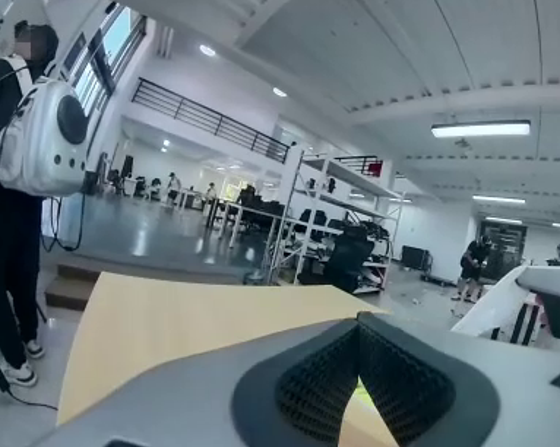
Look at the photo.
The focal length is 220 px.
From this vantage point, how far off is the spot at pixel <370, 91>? 2.3 m.
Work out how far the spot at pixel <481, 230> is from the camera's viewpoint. 4.1 m.
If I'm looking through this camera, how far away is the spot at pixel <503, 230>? 3.7 m.
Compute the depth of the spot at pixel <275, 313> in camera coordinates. 0.7 m.
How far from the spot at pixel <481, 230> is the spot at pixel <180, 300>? 6.3 m.
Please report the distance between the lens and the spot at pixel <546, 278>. 0.1 m.
